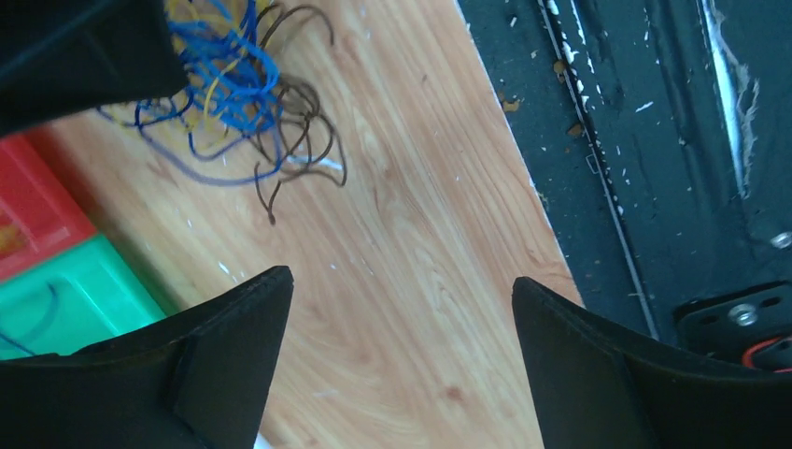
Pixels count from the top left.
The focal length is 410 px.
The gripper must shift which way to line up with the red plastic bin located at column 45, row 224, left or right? Left for the red plastic bin.
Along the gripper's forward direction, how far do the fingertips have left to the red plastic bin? Approx. 6.2 centimeters.
